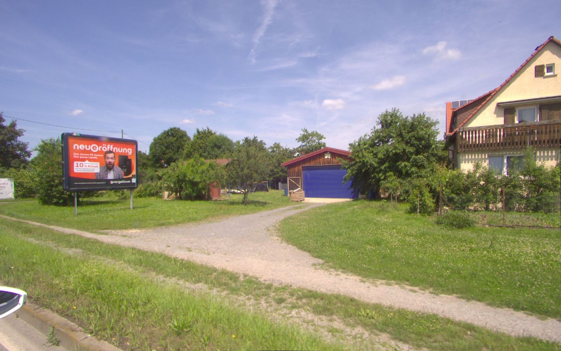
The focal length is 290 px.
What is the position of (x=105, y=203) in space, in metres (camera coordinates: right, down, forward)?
(-12.43, 1.56, 20.39)

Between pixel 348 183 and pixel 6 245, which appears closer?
pixel 6 245

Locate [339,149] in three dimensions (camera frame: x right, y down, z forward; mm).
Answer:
(6539, -3319, 31746)

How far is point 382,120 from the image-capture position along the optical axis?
73.7 feet

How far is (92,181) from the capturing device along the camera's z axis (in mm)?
15304

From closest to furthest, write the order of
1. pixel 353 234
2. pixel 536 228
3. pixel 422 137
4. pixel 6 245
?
pixel 6 245
pixel 353 234
pixel 536 228
pixel 422 137

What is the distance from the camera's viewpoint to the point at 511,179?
14206 millimetres

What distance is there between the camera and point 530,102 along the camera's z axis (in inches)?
648

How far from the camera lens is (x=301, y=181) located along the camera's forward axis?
30.5m

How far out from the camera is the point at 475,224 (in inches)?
403

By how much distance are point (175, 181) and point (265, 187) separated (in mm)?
20966

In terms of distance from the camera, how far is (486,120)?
1768 centimetres

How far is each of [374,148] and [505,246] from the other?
15611 mm

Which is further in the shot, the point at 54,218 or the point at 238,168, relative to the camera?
the point at 238,168

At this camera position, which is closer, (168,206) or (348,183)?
(168,206)

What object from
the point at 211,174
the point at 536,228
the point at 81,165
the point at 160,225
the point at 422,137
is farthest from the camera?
the point at 211,174

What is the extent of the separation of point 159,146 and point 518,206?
193 feet

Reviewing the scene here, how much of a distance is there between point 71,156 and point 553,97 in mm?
26116

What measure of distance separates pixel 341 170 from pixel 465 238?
66.7ft

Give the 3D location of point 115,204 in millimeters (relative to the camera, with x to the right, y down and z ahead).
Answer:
(-11841, 1600, 20499)

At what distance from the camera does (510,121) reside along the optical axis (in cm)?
1710

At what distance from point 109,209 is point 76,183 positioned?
10.1 ft

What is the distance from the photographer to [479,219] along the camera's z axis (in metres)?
11.6
